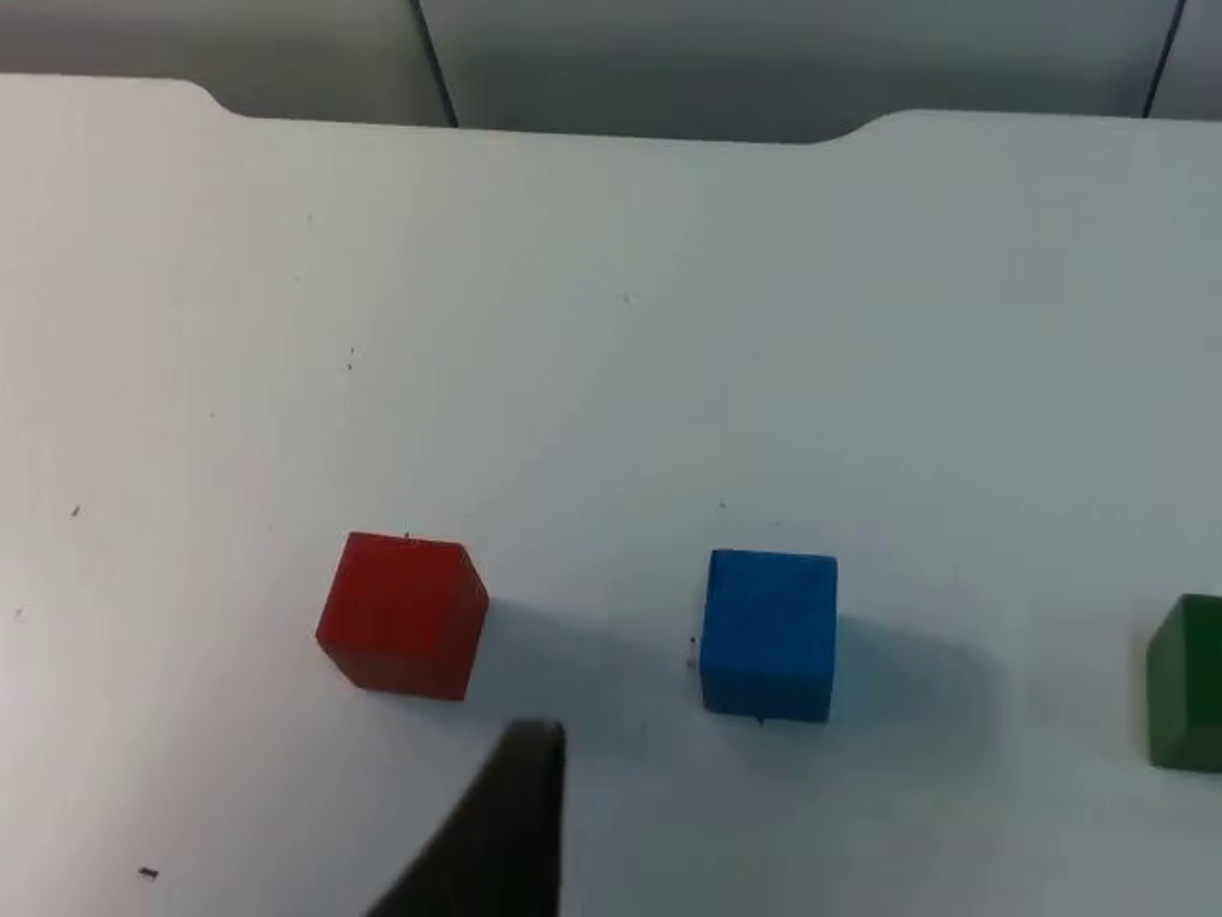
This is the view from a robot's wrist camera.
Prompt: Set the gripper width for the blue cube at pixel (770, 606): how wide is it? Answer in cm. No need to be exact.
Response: 5 centimeters.

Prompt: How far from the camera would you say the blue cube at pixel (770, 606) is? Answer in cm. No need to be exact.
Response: 44 centimeters.

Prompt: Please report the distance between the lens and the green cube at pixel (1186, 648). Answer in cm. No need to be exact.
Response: 41 centimeters.

